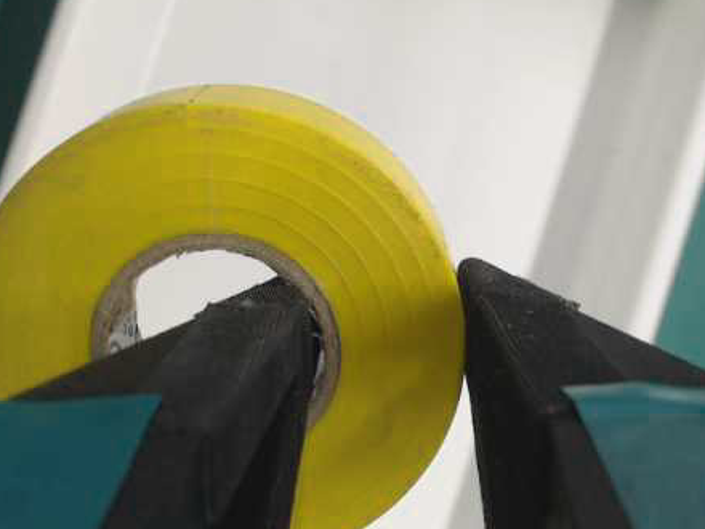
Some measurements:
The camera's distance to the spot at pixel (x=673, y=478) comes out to 0.086 m.
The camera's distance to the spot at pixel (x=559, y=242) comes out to 0.384 m.
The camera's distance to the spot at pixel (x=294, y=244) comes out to 0.142 m.
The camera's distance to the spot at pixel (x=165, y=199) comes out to 0.140 m.
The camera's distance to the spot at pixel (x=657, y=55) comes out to 0.379 m.
